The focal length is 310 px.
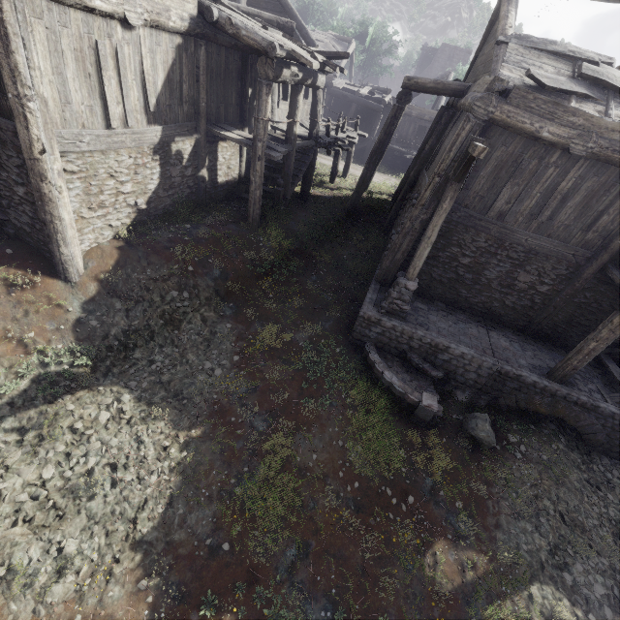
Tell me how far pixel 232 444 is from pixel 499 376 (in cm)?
719

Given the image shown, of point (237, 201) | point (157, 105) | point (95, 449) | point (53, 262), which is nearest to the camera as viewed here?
point (95, 449)

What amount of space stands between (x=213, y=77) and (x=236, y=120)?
1810mm

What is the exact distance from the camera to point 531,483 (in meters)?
7.71

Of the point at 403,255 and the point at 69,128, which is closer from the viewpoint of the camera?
the point at 69,128

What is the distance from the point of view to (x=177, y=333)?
27.6 ft

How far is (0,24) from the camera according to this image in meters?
4.96

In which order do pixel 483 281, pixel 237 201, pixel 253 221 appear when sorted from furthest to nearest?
pixel 237 201 → pixel 253 221 → pixel 483 281

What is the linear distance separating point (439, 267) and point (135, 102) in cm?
961

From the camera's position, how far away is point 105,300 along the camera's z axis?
781 centimetres

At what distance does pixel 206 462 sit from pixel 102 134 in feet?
25.3

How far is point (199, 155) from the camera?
10297 millimetres

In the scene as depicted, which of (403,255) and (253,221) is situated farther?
(253,221)

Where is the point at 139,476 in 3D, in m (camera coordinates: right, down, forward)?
(-3.35, 3.28, 6.11)

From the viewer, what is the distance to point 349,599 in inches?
219

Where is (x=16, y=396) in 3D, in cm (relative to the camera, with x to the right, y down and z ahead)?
(-596, 176, 630)

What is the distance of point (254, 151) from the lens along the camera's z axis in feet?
31.6

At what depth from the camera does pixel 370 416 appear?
8.05m

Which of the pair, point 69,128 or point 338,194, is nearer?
point 69,128

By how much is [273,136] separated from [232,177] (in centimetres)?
286

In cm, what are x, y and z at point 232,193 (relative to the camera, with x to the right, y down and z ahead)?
(-322, -482, 1279)

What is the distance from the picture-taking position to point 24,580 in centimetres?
474

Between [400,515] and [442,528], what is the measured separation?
939mm
